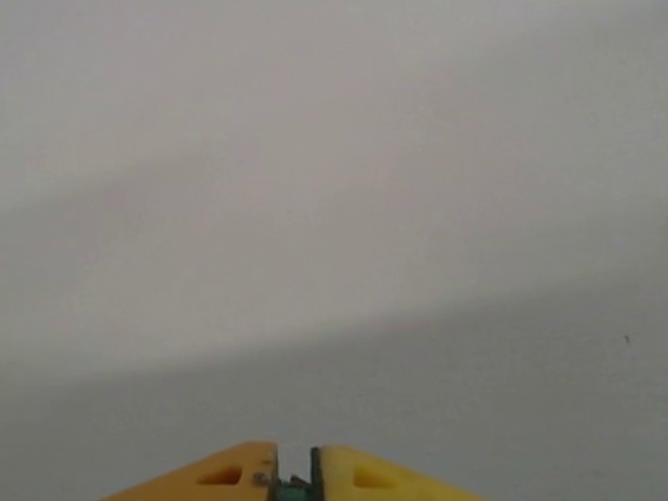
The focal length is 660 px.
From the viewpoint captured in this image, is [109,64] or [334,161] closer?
[334,161]

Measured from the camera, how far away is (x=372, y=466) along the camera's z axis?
0.279ft

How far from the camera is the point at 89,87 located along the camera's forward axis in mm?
374

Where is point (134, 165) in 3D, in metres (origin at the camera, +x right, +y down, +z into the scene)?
(-0.100, -0.043, 0.322)

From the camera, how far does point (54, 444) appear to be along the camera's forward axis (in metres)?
0.269

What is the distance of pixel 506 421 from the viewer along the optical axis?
0.616 feet

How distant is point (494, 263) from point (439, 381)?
4.1 centimetres

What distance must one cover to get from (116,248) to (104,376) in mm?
62

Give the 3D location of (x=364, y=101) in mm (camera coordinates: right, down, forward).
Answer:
(12, -60, 265)

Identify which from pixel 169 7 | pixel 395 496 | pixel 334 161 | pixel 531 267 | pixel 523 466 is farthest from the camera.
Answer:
pixel 169 7

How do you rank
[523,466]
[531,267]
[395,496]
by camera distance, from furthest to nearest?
[531,267] > [523,466] > [395,496]

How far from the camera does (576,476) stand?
0.570 ft

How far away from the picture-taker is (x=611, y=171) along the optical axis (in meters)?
0.203

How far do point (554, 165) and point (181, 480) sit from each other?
6.69 inches

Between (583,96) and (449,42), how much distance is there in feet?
0.199

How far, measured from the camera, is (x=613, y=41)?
0.222m

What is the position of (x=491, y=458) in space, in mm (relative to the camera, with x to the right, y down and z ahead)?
(44, 58, 186)

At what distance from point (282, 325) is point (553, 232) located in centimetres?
9.8

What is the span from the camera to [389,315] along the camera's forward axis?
219mm

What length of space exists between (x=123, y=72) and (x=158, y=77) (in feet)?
0.110

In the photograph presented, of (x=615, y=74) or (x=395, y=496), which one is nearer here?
(x=395, y=496)

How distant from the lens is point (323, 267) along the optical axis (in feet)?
0.789

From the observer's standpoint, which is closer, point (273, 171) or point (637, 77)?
point (637, 77)
